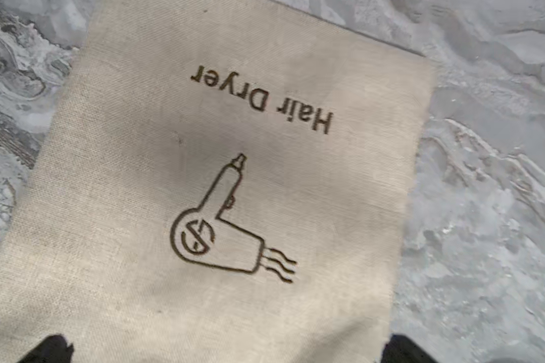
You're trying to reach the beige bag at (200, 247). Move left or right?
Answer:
Easy: left.
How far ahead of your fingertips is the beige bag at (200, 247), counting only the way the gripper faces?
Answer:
Approximately 8.8 centimetres.
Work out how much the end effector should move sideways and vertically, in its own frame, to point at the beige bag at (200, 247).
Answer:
You'd move 1.6 centimetres left and 3.5 centimetres down.
